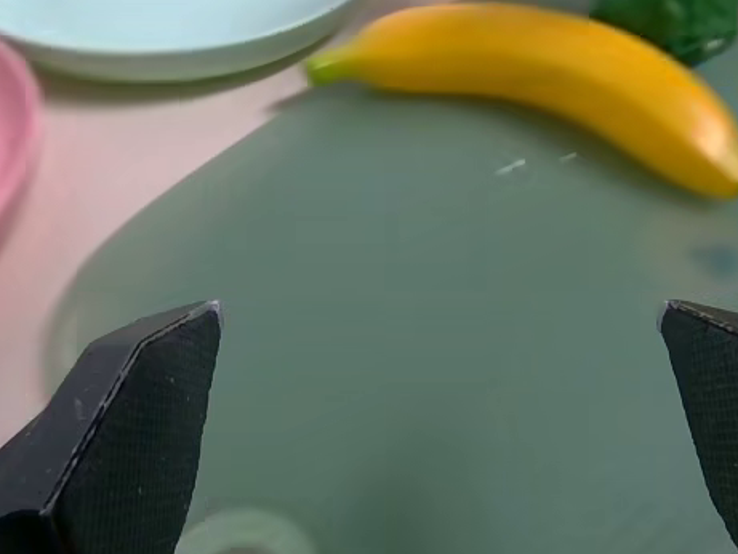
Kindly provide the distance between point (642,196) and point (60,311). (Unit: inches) 7.4 inches
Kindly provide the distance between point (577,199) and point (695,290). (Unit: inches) 1.9 inches
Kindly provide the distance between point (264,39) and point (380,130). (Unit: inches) 2.4 inches
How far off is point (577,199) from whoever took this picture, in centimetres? 21.0 centimetres
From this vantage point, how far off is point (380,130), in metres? 0.233 metres
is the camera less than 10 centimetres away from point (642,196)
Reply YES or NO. NO
